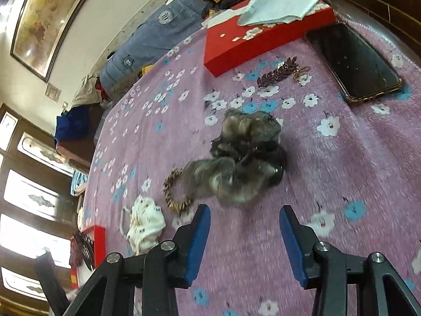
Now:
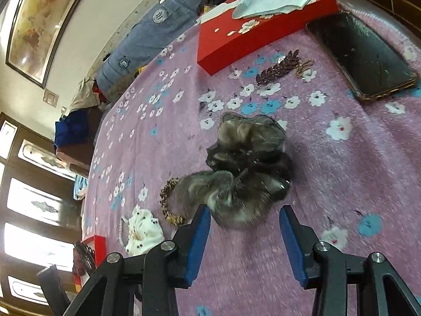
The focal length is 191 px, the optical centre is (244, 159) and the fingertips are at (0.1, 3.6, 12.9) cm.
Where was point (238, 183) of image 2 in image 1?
[238, 167]
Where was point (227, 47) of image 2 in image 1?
[232, 52]
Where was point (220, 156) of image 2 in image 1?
[223, 147]
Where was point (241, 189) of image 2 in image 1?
[241, 174]
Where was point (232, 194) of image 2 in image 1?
[233, 176]
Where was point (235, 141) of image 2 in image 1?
[237, 134]
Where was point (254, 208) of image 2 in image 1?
[252, 189]
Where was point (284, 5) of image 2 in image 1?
[286, 15]
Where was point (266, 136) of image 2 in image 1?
[264, 129]
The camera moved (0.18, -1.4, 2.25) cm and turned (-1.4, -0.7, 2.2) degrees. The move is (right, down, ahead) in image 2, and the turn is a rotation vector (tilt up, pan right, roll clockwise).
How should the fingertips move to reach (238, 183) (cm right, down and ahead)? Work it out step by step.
In image 1: (238, 167)
Lens distortion: small
Without the rotation = (238, 167) rotated by (1.4, 0.7, -2.2) degrees = (241, 163)
Parallax in y = 163 - 183 = -20 px
Pixels from centre = 163 - 159 = 4 px
Depth = (focal length × move down - pixels from centre × move ahead) / parallax = (191 × (-1.4) - 4 × 2.25) / (-20) = (-267.4 - 9) / (-20) = -276.4 / (-20) = 13.8 cm
Right of the camera = (x - centre x) × depth / focal length = (238 - 244) × 13.8 / 191 = -0.4 cm
Down from the camera = (y - centre y) × depth / focal length = (183 - 159) × 13.8 / 191 = 1.7 cm
Offset = (right, down, depth) - fingertips = (-0.4, 1.7, 13.8) - (0.1, 3.6, 12.9) = (-0.5, -1.9, 0.9) cm
Between the fingers? maybe
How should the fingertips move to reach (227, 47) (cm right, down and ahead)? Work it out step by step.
In image 1: (232, 52)
Lens distortion: too large to triangulate
Depth ≈ 24.3 cm
Right of the camera ≈ -2.4 cm
Down from the camera ≈ -16.4 cm
Offset = (right, down, depth) - fingertips = (-2.4, -16.4, 24.3) - (0.1, 3.6, 12.9) = (-2.5, -20.0, 11.4) cm
Between the fingers? no
